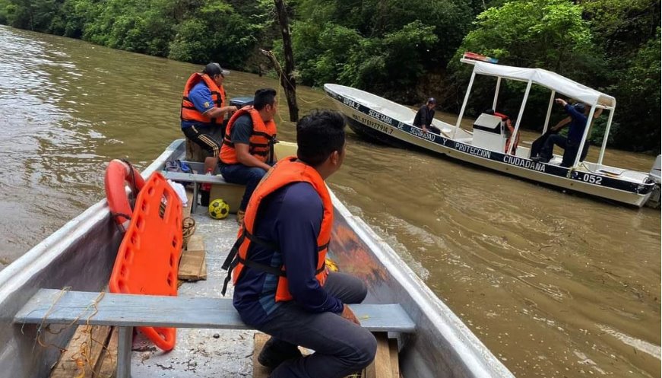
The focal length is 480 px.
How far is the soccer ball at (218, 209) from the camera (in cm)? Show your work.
Opposite edges: (207, 209), (229, 209)
Real size: about 21.4 cm
Apparent size = 229 - 207 = 22 px
Depth = focal length * real size / apparent size = 480 * 21.4 / 22 = 466.9 cm
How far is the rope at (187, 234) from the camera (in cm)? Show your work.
Opposite edges: (186, 217), (185, 249)
Real size: about 26.7 cm
Apparent size = sqrt((186 - 185)^2 + (249 - 217)^2) = 32 px
Depth = focal length * real size / apparent size = 480 * 26.7 / 32 = 400.5 cm
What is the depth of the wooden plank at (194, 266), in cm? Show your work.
Opposite edges: (192, 250), (192, 281)
Real size: about 22.9 cm
Apparent size = 281 - 250 = 31 px
Depth = focal length * real size / apparent size = 480 * 22.9 / 31 = 354.6 cm
